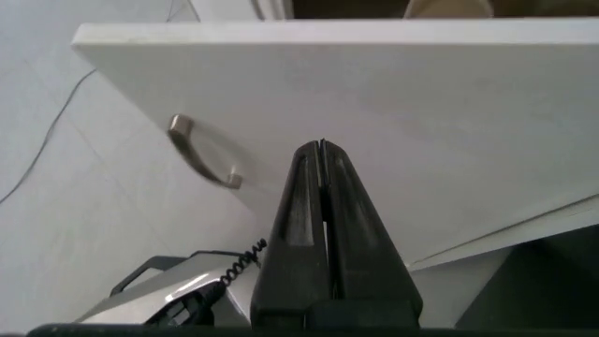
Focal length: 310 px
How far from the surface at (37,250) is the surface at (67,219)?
about 0.13 meters

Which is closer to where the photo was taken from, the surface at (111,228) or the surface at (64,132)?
the surface at (111,228)

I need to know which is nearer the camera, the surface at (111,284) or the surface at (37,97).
the surface at (111,284)

